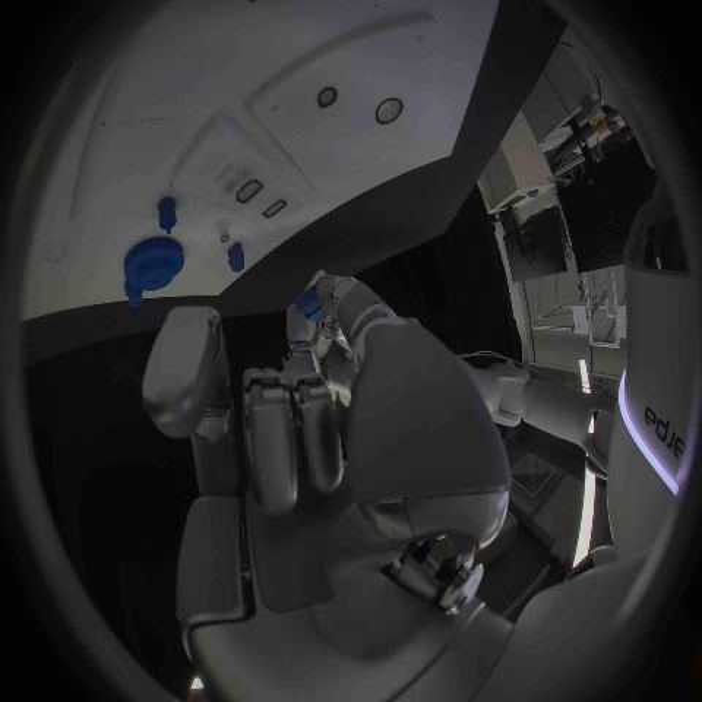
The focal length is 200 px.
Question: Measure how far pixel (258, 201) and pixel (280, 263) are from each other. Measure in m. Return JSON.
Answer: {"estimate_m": 0.166}

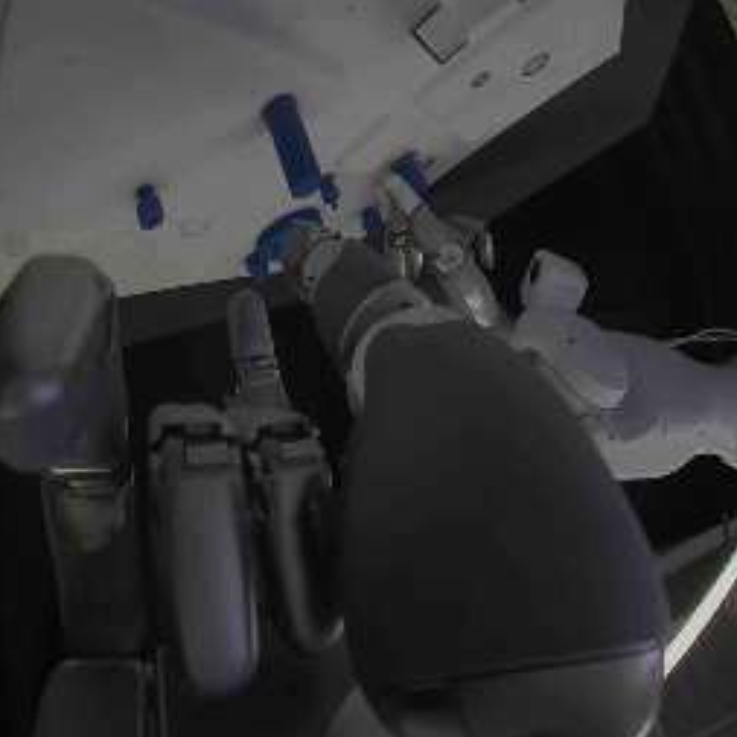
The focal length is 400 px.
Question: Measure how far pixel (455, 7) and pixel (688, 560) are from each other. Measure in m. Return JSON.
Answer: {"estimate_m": 2.272}

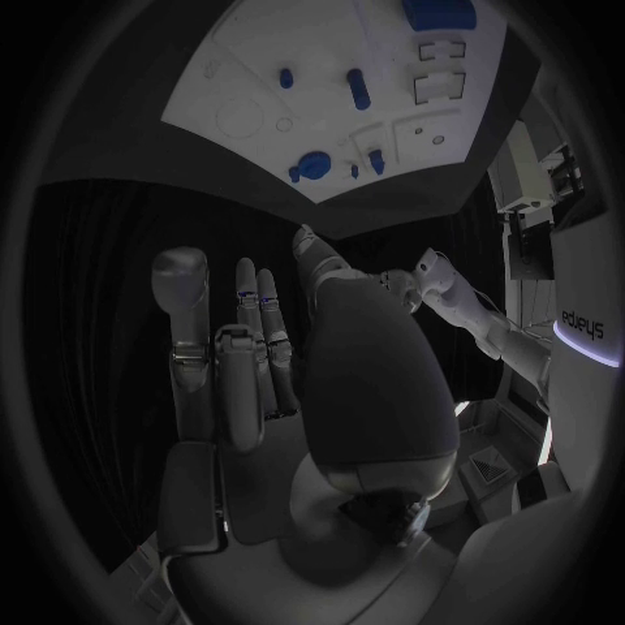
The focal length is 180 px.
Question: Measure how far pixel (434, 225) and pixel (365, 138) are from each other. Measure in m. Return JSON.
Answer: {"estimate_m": 1.300}

